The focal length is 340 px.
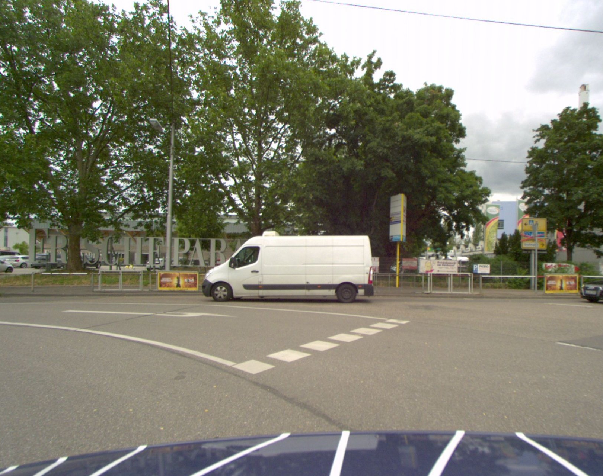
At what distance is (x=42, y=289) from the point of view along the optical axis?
774 inches

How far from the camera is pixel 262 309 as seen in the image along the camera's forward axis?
1097cm

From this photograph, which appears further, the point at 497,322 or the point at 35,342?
the point at 497,322

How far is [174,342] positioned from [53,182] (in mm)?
21789

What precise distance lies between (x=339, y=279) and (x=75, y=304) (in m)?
9.52

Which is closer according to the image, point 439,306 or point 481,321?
point 481,321

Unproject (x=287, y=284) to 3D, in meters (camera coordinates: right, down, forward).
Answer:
(-0.40, 1.63, 11.76)

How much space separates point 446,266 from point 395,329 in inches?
496

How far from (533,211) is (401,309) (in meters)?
16.0

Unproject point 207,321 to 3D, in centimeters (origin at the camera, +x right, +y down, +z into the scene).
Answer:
(-227, 213, 877)

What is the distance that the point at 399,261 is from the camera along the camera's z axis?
69.4 ft

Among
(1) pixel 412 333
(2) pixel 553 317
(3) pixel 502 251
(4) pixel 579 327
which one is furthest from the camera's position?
(3) pixel 502 251

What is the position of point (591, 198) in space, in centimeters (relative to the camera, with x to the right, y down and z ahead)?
(1649, -228, 1736)

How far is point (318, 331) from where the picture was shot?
7388 millimetres

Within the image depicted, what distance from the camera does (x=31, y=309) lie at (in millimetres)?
11660

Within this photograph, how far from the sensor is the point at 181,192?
28.4 metres

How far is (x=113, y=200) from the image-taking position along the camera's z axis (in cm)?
2311

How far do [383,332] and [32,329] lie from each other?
778 centimetres

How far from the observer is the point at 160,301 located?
569 inches

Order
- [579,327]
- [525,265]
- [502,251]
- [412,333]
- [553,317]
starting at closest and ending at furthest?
[412,333] < [579,327] < [553,317] < [525,265] < [502,251]

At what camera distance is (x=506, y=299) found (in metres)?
13.5

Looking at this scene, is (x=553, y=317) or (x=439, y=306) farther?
(x=439, y=306)

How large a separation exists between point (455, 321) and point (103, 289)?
17568 mm
